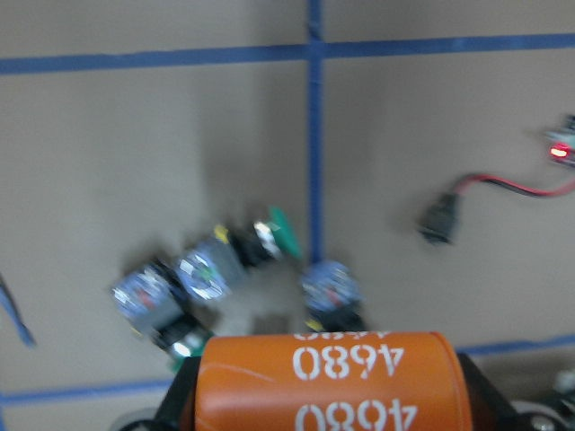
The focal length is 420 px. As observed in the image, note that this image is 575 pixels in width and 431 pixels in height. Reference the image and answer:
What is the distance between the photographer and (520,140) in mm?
321

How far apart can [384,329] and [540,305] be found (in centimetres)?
14.0

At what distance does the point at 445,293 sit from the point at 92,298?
28.0 cm

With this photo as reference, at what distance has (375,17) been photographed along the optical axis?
28.9 cm

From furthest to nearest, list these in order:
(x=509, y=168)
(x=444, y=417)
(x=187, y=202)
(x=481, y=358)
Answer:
1. (x=481, y=358)
2. (x=509, y=168)
3. (x=187, y=202)
4. (x=444, y=417)

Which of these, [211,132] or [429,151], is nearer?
[211,132]

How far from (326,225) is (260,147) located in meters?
0.08

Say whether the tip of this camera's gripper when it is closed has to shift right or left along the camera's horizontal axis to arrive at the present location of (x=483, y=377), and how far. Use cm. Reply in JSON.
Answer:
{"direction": "right", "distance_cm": 4.5}

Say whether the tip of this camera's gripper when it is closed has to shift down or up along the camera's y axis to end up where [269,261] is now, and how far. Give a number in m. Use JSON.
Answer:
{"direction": "up", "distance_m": 0.023}

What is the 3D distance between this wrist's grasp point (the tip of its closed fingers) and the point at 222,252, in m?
0.15

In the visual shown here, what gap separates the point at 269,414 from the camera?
109 mm

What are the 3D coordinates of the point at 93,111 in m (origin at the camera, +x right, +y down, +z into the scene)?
(-0.134, -0.072, 0.284)

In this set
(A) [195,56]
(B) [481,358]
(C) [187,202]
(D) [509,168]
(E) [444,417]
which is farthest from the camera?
(B) [481,358]

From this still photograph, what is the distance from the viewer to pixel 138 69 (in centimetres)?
28.1

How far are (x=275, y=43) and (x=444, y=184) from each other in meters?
0.17

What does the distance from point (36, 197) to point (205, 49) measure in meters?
0.16

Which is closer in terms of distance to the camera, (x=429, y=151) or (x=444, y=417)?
(x=444, y=417)

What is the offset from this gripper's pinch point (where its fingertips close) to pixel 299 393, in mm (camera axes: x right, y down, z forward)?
(-10, -10, -49)

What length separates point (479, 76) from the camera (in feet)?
1.01

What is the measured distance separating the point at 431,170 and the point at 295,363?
9.51 inches

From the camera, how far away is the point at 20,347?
0.32m

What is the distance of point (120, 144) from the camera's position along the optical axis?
29.1 cm

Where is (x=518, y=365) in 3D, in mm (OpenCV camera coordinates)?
(204, 133, 371)

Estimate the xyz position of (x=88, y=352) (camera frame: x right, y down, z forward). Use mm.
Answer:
(-157, 105, 324)

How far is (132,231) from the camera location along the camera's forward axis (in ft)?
1.00

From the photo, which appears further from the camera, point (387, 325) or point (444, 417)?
point (387, 325)

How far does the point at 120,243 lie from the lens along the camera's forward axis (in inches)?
12.08
